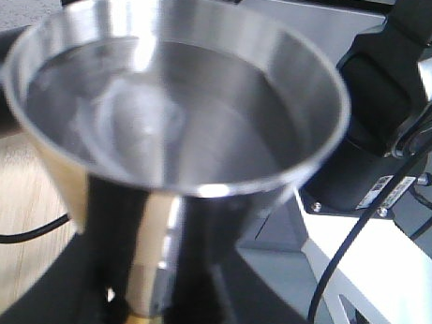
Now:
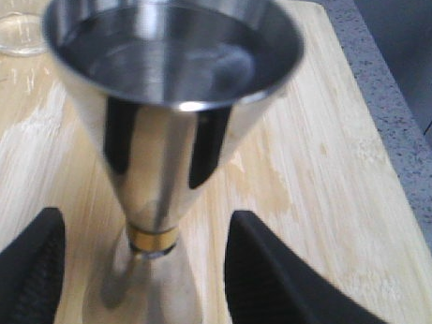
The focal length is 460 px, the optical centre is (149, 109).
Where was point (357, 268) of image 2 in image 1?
out of view
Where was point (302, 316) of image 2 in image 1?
on the gripper
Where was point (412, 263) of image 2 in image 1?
out of view
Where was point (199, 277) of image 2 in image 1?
out of view
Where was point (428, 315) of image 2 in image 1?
out of view
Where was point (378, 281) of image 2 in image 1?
out of view
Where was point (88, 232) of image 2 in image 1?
out of view
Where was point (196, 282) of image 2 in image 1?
out of view
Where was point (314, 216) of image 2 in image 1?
out of view
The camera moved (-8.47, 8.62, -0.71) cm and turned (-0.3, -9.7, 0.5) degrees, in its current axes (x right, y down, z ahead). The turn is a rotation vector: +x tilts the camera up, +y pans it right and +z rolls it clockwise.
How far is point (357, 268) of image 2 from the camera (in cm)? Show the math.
In image 1: out of view, so can't triangulate
Depth ~ 18.6 cm
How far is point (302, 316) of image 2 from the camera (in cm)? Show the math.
In image 1: it moves with the camera, so can't triangulate
Depth ~ 7.2 cm
